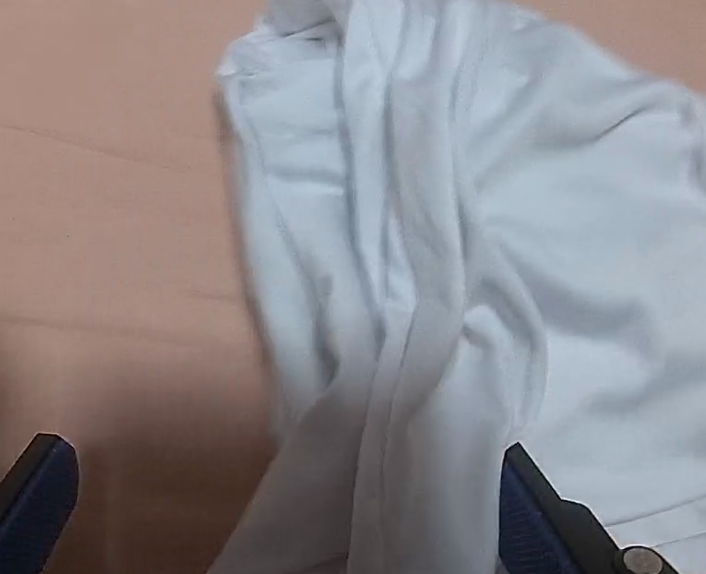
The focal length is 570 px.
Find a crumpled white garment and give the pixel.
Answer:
(484, 245)

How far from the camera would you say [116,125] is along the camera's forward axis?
170 mm

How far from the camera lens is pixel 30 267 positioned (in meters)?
0.150

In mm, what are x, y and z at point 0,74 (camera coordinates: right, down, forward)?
(-120, -75, 160)

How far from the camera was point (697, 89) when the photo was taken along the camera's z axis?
285 millimetres

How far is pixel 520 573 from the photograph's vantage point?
96 millimetres

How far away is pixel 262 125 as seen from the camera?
0.171 meters

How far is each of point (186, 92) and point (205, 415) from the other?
0.107 meters

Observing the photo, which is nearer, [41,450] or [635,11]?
[41,450]

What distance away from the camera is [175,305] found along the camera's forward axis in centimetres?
16.3

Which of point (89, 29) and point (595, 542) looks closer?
point (595, 542)

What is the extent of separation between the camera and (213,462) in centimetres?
15.5

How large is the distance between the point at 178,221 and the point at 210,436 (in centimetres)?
6.6

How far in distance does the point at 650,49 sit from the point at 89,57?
290mm

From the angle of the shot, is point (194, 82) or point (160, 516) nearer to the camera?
point (160, 516)

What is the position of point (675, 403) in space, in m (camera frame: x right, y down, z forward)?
(0.121, 0.043, 0.185)

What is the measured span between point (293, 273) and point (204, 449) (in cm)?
5.7

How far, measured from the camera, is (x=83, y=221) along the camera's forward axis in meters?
0.159
